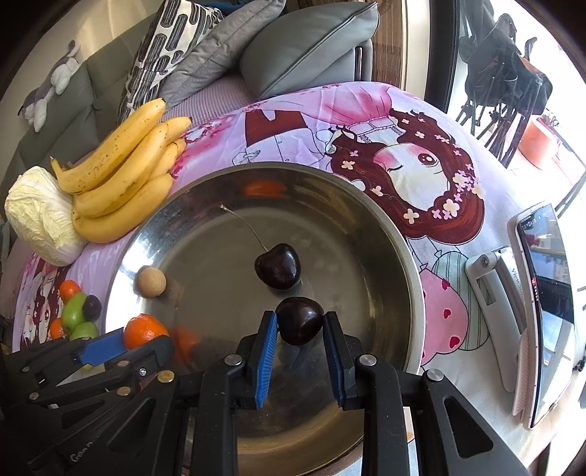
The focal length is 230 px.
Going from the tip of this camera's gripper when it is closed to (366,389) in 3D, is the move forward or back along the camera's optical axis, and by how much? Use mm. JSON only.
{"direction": "back", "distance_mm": 64}

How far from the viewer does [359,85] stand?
30.1cm

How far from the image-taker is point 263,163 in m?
0.17

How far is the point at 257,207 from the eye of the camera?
7.43 inches

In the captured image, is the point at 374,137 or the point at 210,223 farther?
the point at 374,137

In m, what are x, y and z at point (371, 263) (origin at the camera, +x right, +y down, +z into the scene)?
(0.048, 0.003, 0.141)

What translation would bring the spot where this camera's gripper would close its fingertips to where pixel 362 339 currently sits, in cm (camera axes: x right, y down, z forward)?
(4.0, 1.4, 0.1)

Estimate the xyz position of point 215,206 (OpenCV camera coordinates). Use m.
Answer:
(-0.074, -0.047, 0.190)

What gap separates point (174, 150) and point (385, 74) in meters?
0.54

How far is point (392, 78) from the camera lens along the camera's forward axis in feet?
1.36

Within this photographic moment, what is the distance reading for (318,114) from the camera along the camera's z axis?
10.24 inches

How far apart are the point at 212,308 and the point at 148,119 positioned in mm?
228

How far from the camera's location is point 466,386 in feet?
0.32

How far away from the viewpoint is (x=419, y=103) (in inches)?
9.92

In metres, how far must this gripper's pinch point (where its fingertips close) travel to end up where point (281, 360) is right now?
0.03

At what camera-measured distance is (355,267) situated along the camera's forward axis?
150mm

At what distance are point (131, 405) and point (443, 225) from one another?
21.6 cm

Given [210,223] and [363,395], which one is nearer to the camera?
[363,395]

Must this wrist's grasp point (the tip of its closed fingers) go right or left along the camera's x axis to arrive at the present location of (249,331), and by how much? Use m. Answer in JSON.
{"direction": "left", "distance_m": 0.034}

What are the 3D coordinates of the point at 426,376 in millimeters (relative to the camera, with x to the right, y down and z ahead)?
(47, 43, 63)

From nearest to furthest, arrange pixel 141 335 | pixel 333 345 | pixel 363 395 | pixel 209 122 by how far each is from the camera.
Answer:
pixel 363 395 → pixel 333 345 → pixel 141 335 → pixel 209 122

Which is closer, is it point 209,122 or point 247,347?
point 247,347

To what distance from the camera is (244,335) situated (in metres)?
0.15

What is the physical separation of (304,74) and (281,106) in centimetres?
11.4

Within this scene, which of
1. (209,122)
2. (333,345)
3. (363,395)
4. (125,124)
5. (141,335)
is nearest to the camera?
(363,395)

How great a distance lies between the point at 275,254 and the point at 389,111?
25.9 cm

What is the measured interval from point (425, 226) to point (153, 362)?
0.703ft
